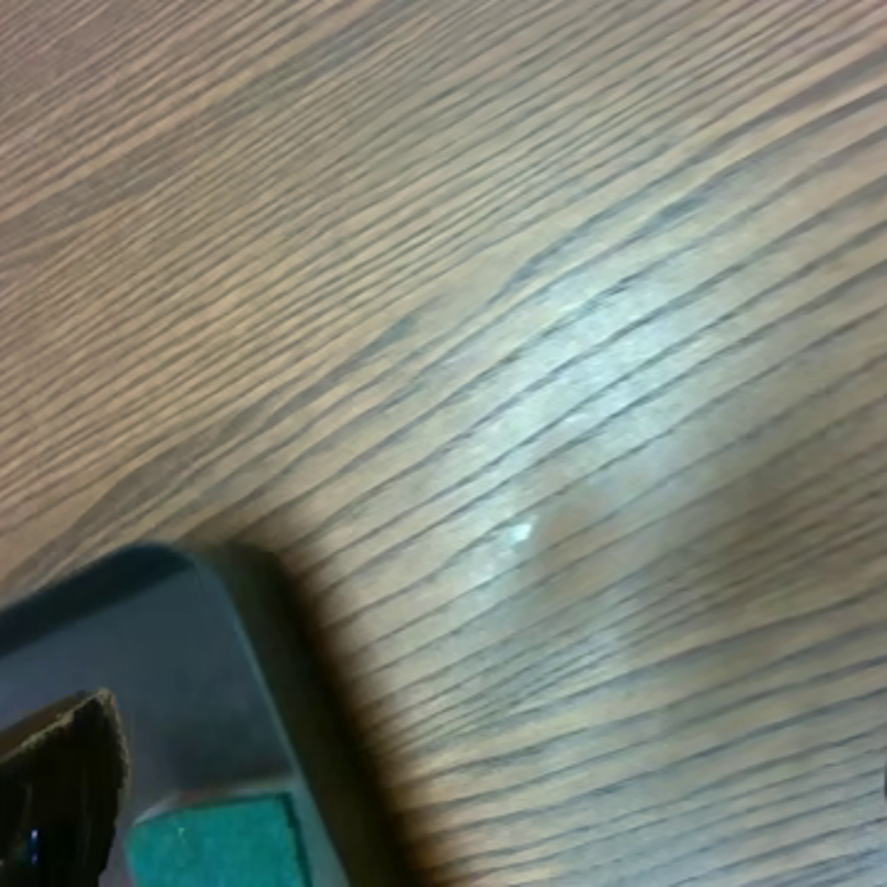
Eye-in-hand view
left or right of the gripper, the green sponge?
left
How far does the TCP still need to travel forward to reach the level of the green sponge?
roughly 97 millimeters
Given the wrist camera frame, should the end effector be moved up or down to point directly at the green sponge?
down
